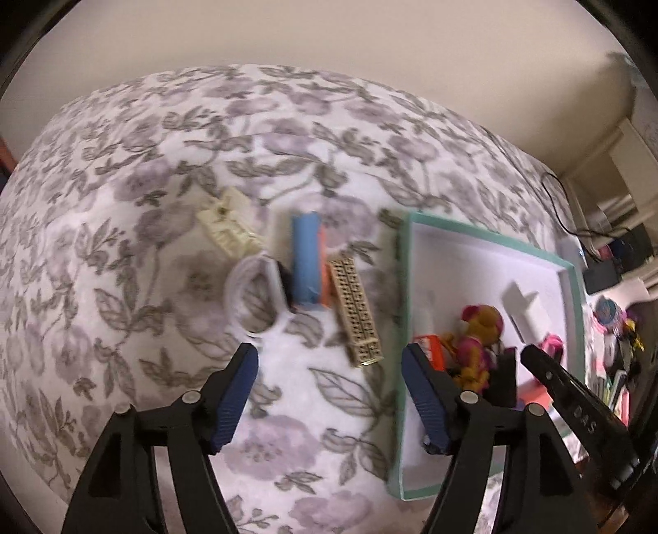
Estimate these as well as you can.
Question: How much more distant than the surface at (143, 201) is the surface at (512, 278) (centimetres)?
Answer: about 4 cm

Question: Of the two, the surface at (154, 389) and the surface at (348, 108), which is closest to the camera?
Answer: the surface at (154, 389)

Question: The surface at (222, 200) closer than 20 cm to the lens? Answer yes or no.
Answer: yes

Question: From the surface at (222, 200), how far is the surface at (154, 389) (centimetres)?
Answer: about 15 cm

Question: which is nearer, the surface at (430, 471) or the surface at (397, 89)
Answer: the surface at (430, 471)

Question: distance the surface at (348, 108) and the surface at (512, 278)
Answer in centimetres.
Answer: about 29 cm

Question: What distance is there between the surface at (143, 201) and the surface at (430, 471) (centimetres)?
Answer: about 36 cm

